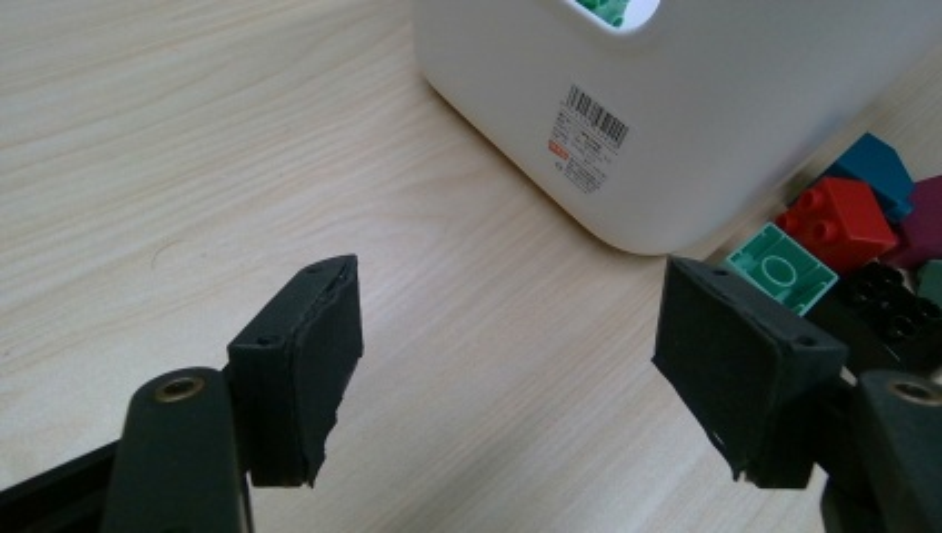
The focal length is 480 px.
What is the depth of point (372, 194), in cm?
20.4
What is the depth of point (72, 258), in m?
0.175
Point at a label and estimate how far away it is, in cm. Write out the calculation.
Pixel: (589, 132)
Edge pixels: (556, 121), (612, 163)
Size in pixels = sqrt((612 - 556)^2 + (163 - 121)^2) = 70 px
Physical size: about 2.5 cm
Depth = focal length * physical size / size in pixels = 480 * 2.5 / 70 = 17.1 cm
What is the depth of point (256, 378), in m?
0.068
